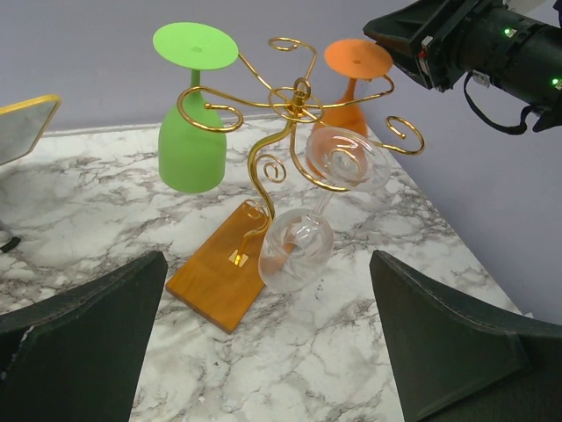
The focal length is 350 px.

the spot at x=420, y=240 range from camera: 0.729 meters
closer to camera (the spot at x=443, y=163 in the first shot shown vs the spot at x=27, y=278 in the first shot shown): the spot at x=27, y=278 in the first shot shown
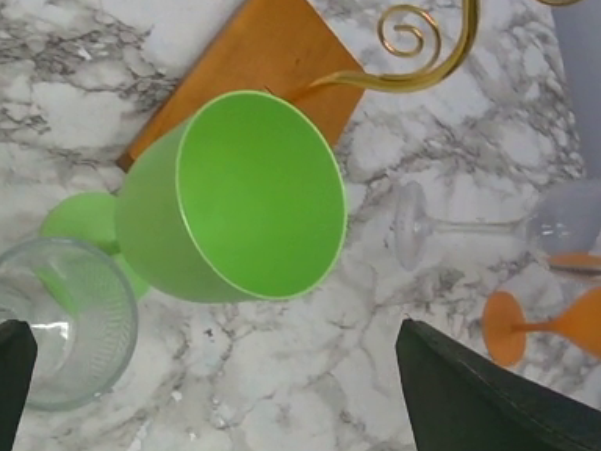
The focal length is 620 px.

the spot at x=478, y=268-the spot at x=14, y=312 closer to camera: the spot at x=14, y=312
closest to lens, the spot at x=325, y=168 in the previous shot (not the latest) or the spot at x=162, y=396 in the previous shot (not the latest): the spot at x=325, y=168 in the previous shot (not the latest)
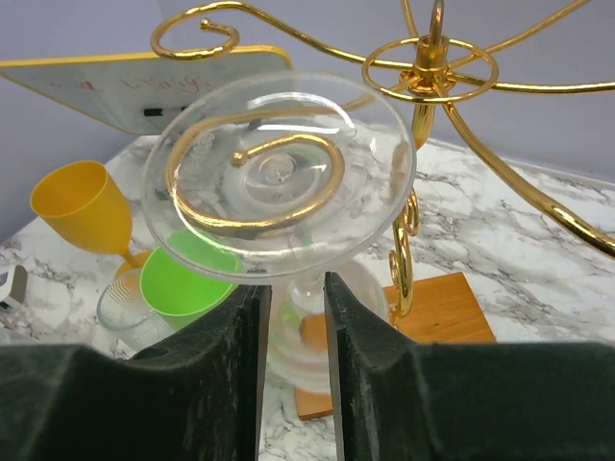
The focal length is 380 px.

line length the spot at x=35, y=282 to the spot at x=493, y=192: 0.666 meters
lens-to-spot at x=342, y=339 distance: 0.083 meters
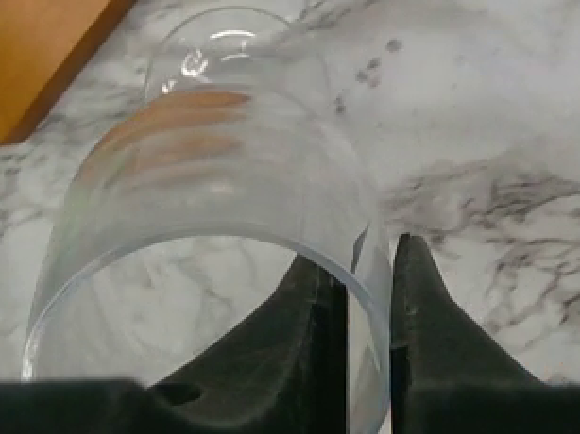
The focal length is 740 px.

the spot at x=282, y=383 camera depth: 0.077 meters
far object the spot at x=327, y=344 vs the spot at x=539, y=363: the spot at x=539, y=363
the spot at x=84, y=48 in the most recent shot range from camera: 0.340 meters
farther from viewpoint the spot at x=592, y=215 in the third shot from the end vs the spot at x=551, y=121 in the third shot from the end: the spot at x=551, y=121 in the third shot from the end
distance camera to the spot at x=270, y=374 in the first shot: 0.486 meters
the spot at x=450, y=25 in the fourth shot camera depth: 0.302 meters
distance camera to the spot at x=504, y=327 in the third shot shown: 0.410 meters
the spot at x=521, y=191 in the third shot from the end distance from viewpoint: 0.695 meters
